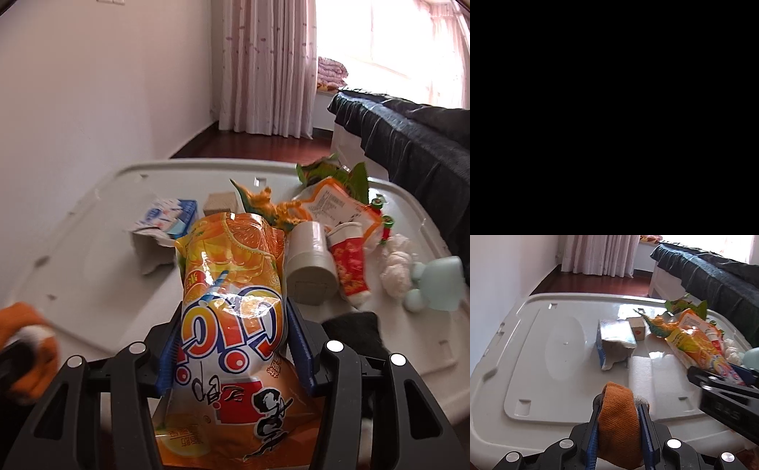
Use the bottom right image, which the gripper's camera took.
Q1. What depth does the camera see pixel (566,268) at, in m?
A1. 1.783 metres

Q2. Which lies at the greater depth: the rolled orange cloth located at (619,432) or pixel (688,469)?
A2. the rolled orange cloth located at (619,432)

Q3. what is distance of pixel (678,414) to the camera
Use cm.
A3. 22.1 centimetres

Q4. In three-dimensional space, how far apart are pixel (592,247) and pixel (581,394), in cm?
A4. 185.7 centimetres

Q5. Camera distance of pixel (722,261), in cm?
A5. 62.7 centimetres

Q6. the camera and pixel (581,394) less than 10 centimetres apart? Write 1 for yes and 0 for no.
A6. 0

